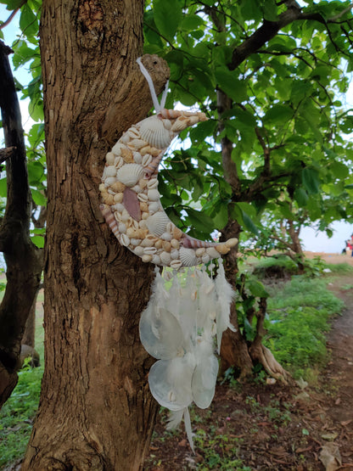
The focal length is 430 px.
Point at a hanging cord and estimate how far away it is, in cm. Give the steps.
Position in the image: (152, 88)
Opposite edges: (138, 58), (163, 108)
Size in the image = √((163 − 138)² + (108 − 58)²) = 56 px
Real size ≈ 8.4 cm
Depth = focal length × real size / size in the image = 430 × 8.4 / 56 = 64.5 cm
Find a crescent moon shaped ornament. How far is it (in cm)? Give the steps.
Position in the image: (143, 193)
Opposite edges: (138, 60), (162, 264)
Size in the image = √((162 − 138)² + (264 − 60)²) = 205 px
Real size ≈ 30.6 cm
Depth = focal length × real size / size in the image = 430 × 30.6 / 205 = 64.2 cm
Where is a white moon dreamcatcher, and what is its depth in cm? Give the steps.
Position in the image: (170, 248)
Opposite edges: (140, 61), (191, 445)
Size in the image = √((191 − 140)² + (445 − 61)²) = 387 px
Real size ≈ 59.5 cm
Depth = focal length × real size / size in the image = 430 × 59.5 / 387 = 66.1 cm
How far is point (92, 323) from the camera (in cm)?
66.5
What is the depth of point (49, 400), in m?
0.68
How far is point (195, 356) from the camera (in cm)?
70.7
